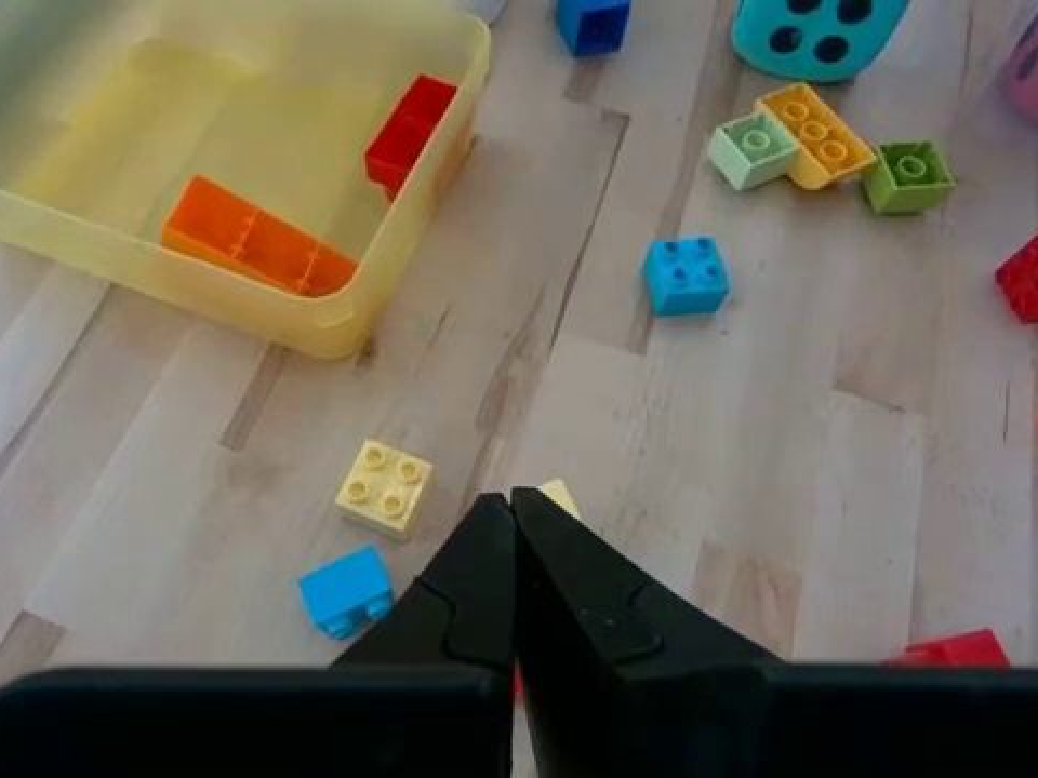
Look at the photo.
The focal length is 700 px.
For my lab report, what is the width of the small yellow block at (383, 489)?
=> 1.3 inches.
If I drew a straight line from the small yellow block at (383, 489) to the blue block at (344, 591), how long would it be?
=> 1.9 inches.
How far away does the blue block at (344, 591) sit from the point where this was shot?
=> 10.4 inches.
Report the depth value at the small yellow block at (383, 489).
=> 11.6 inches.
